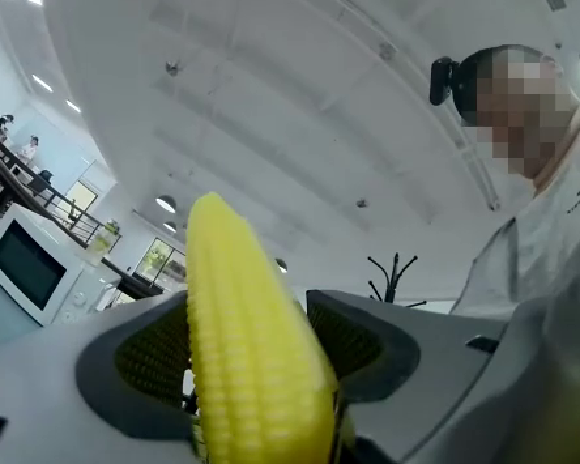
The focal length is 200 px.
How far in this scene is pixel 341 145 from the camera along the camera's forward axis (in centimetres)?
267.1

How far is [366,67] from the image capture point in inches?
64.78

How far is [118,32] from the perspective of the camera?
1.05 meters

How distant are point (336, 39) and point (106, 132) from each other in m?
4.01

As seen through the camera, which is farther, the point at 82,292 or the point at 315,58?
the point at 315,58

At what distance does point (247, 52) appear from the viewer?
178.7cm

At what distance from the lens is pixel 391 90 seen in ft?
5.85

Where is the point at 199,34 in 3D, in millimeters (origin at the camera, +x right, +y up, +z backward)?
(-1045, 2497, -1565)

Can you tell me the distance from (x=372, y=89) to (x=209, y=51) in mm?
2139

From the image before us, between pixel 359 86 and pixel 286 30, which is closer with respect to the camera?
pixel 286 30

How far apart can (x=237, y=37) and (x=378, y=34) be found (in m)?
1.60

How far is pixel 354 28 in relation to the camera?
48.48 inches

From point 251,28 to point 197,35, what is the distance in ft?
2.60

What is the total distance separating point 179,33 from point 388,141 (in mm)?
3174

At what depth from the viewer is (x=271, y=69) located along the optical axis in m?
1.96

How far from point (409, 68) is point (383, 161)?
1353mm

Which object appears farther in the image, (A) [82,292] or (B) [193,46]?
(B) [193,46]

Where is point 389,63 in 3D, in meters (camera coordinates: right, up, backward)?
(1.052, 1.537, -1.439)

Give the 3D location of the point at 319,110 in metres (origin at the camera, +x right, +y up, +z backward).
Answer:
(0.442, 1.566, -2.315)

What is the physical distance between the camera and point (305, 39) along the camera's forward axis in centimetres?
154.0

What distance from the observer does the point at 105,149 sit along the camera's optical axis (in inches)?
103.89
